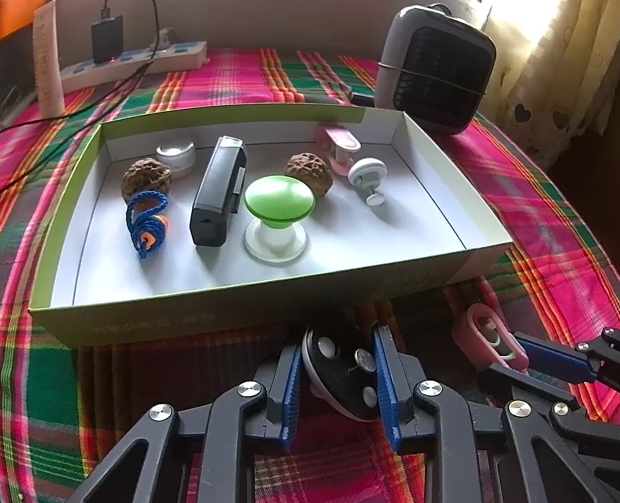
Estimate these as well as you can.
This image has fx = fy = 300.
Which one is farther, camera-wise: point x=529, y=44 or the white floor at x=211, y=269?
Point x=529, y=44
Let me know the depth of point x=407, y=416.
Roughly 2.7 in
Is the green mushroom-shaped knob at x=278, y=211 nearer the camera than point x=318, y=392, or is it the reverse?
Point x=318, y=392
